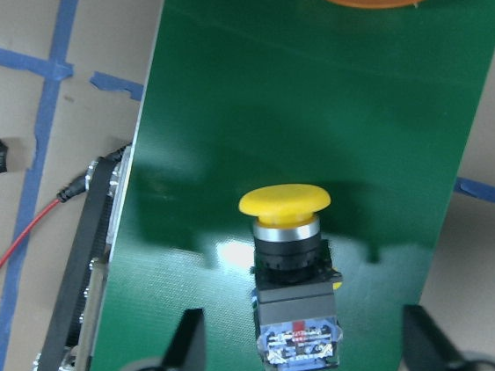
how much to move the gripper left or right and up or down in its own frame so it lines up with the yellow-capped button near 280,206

left by 0.8 cm; up by 4.6 cm

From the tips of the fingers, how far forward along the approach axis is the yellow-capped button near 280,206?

about 0.6 cm

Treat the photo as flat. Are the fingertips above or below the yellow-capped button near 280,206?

below

